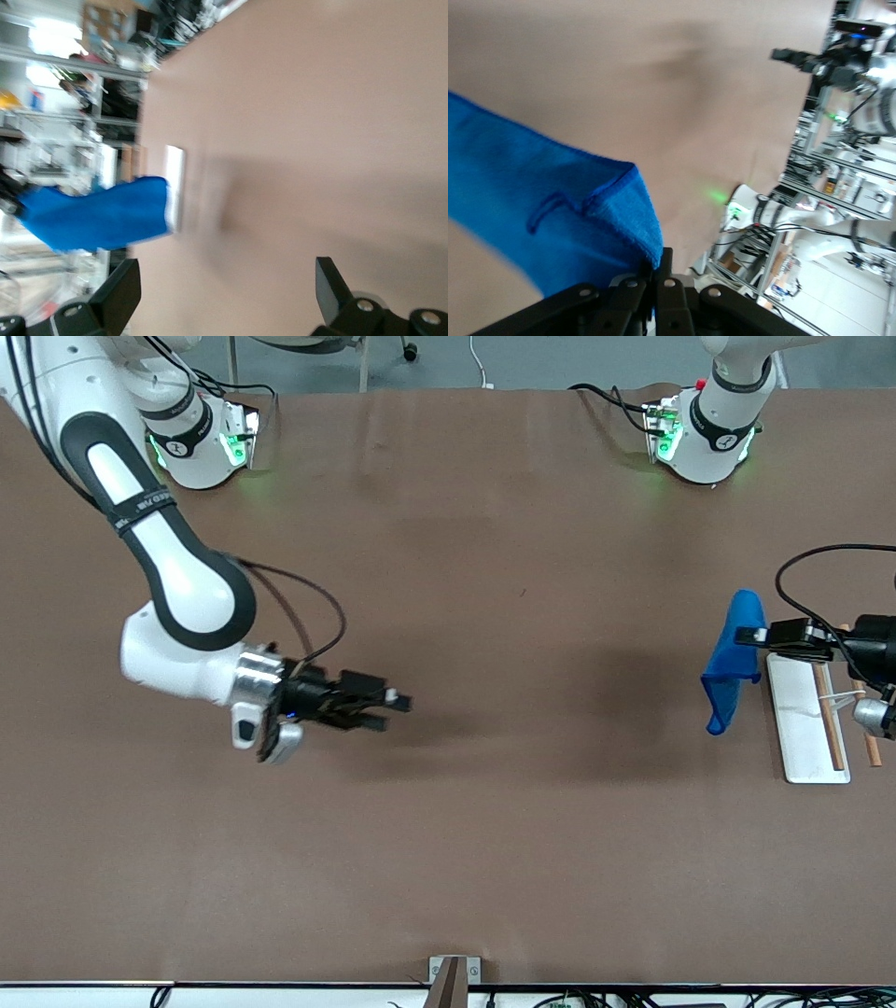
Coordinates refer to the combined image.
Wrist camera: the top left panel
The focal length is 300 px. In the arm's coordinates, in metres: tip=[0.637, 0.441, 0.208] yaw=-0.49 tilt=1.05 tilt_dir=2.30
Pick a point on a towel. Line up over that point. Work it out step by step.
Towel: pixel (100, 215)
Spot straight below the gripper: (426, 238)
Gap right in the picture ≈ -0.413 m
Gap up in the picture ≈ 0.024 m
Picture right, in the arm's axes = (cos(yaw), sin(yaw)) = (cos(-0.49), sin(-0.49)) = (0.882, -0.471)
Picture up, in the arm's axes = (-sin(yaw), cos(yaw)) = (0.471, 0.882)
Move = gap right × picture right + gap up × picture up = -0.413 × (0.882, -0.471) + 0.024 × (0.471, 0.882) = (-0.353, 0.216) m
New position = tip + move = (0.637, 0.441) + (-0.353, 0.216) = (0.284, 0.657) m
Distance to move = √((-0.353)² + 0.216²) = 0.414 m
Lined up already (within 0.02 m)? 0.414 ≥ 0.02, so no
